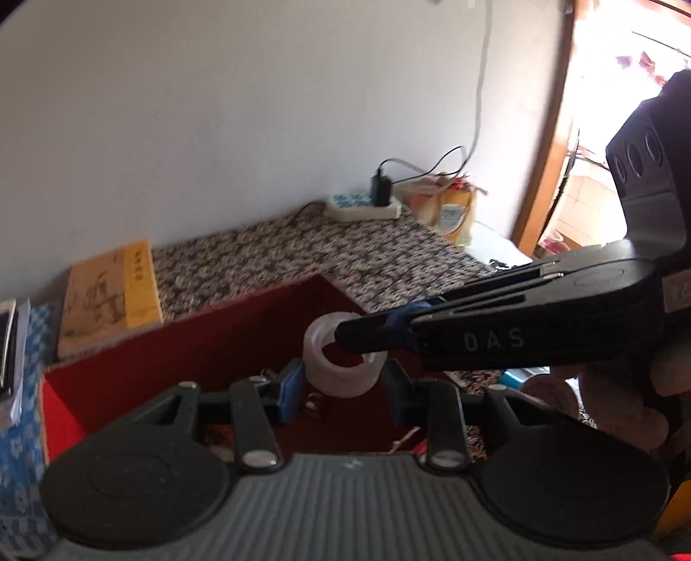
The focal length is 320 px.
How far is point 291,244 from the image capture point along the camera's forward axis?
0.60 m

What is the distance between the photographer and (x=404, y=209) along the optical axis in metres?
0.79

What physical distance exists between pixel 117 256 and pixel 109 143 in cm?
20.8

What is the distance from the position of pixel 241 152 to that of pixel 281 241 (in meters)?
0.20

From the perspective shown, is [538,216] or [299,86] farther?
[538,216]

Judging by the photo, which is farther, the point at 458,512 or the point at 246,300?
the point at 246,300

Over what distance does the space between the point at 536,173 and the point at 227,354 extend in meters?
1.52

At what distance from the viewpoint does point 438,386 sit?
0.10 metres

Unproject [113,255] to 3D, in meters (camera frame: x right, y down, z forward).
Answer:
(-0.449, -0.058, 0.471)

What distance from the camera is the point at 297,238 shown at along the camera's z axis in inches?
24.26

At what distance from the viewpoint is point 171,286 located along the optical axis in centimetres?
45.0

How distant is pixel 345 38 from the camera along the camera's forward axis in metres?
0.52

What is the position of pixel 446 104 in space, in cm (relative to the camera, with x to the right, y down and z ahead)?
(25.8, -52.2, 78.6)

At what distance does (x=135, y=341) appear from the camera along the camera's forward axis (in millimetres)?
209

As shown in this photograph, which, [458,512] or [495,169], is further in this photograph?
[495,169]

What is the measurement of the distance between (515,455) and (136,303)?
485mm

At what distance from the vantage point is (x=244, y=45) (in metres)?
0.43

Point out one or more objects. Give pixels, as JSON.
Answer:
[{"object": "clear tape roll", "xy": [343, 360]}]
